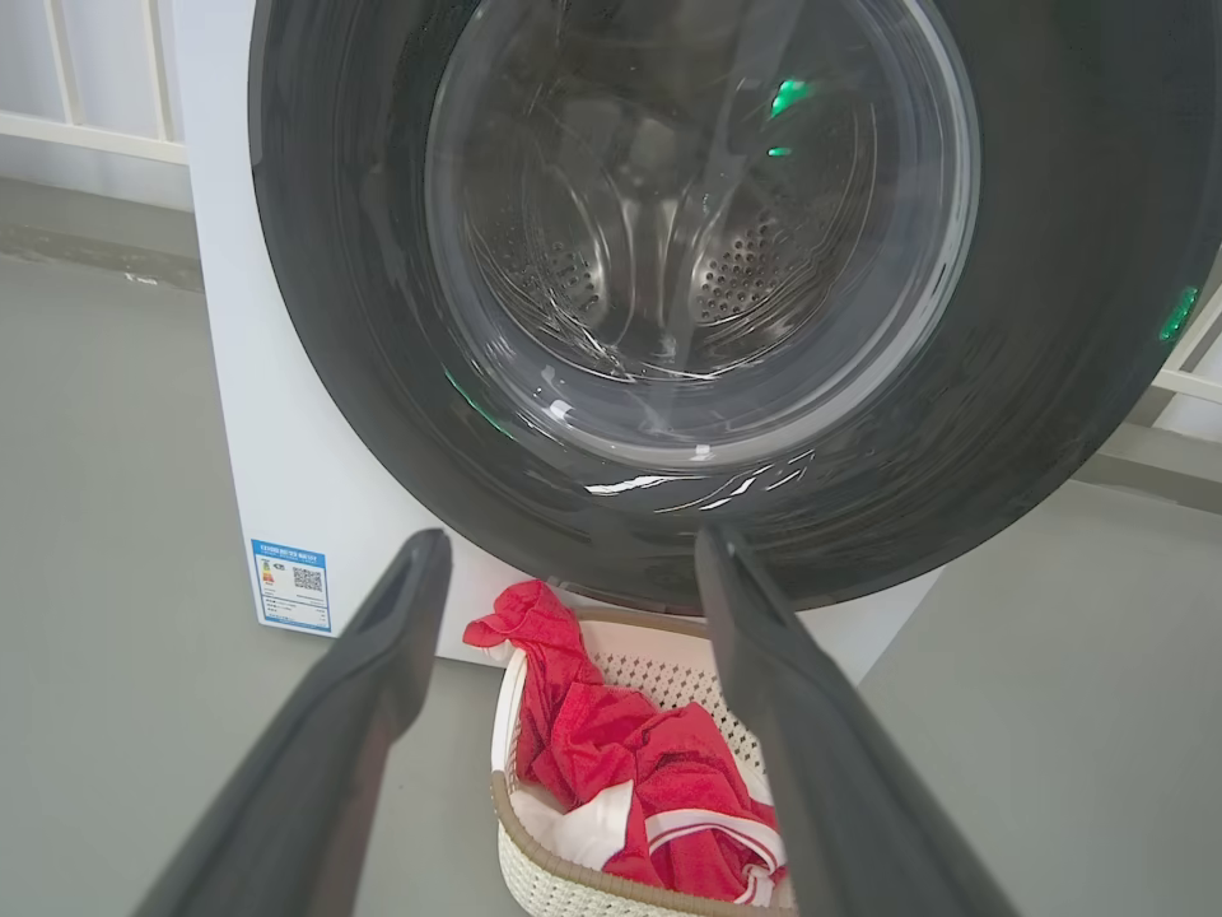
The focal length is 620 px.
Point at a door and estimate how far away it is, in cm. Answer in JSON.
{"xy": [1095, 319], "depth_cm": 31.9}
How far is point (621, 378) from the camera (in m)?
0.482
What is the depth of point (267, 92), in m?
0.331
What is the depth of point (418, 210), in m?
0.396
